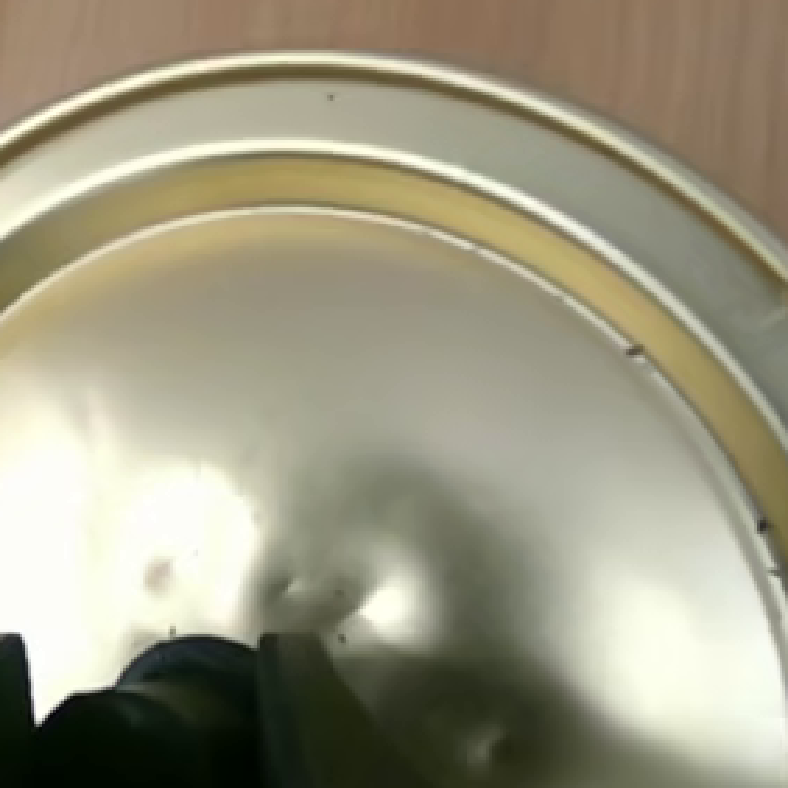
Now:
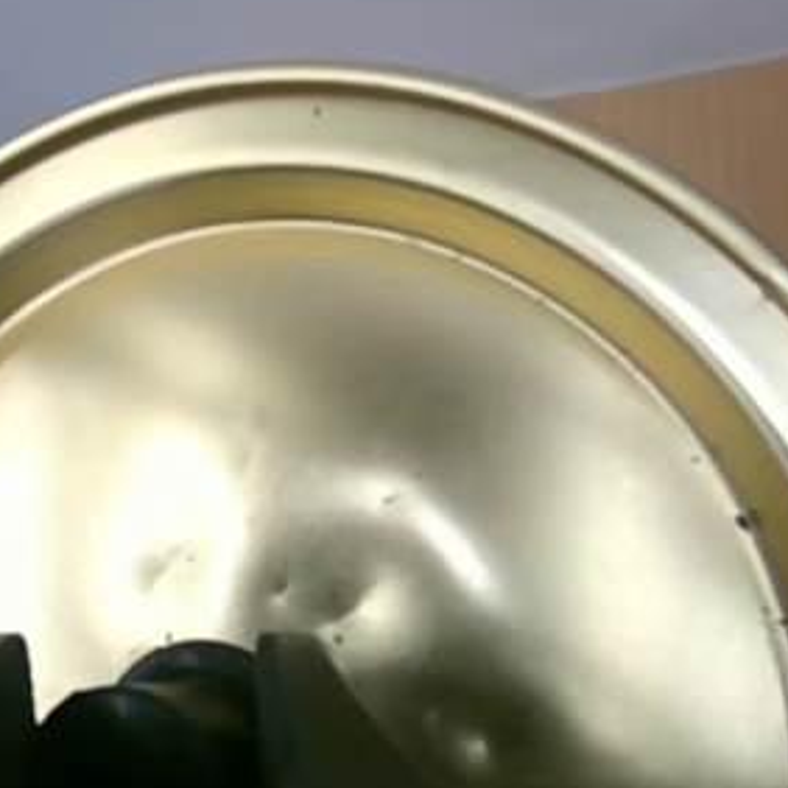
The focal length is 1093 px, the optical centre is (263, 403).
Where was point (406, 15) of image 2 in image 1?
out of view
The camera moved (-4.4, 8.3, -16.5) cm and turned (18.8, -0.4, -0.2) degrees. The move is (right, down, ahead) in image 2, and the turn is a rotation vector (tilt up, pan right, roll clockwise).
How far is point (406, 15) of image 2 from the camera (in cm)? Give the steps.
Match in image 1: out of view, so can't triangulate
Estimated depth ≈ 43.6 cm
